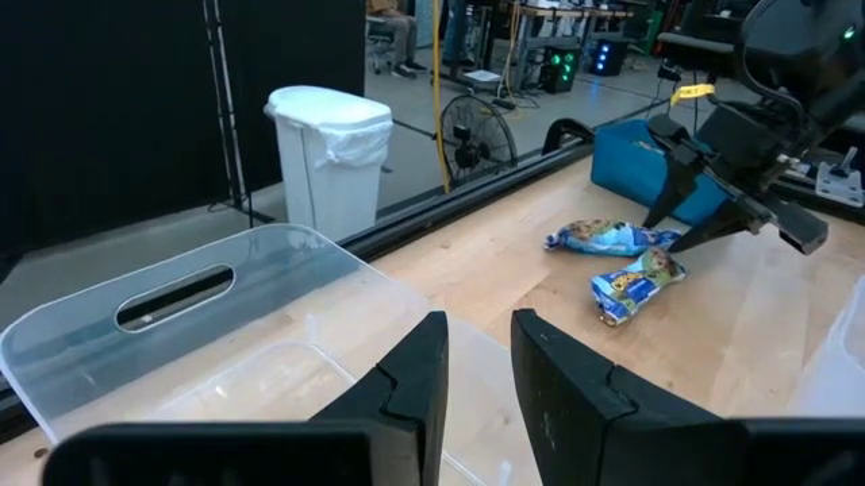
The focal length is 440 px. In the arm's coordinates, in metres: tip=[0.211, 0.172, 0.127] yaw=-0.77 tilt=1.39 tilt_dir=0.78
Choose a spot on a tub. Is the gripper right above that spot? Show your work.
Tub: at (176, 336)
Going straight down, the gripper lands: below the image
Gap right in the image ≈ -0.146 m
Gap up in the image ≈ 0.098 m
Image right, in the arm's axes = (cos(yaw), sin(yaw)) = (cos(-0.77), sin(-0.77)) = (0.718, -0.696)
Image up, in the arm's axes = (-sin(yaw), cos(yaw)) = (0.696, 0.718)
Move = gap right × image right + gap up × image up = -0.146 × (0.718, -0.696) + 0.098 × (0.696, 0.718) = (-0.037, 0.172) m
New position = tip + move = (0.211, 0.172) + (-0.037, 0.172) = (0.174, 0.344) m
Length of the move = √((-0.037)² + 0.172²) = 0.176 m
Lined up (within 0.02 m)? 0.176 ≥ 0.02, so no
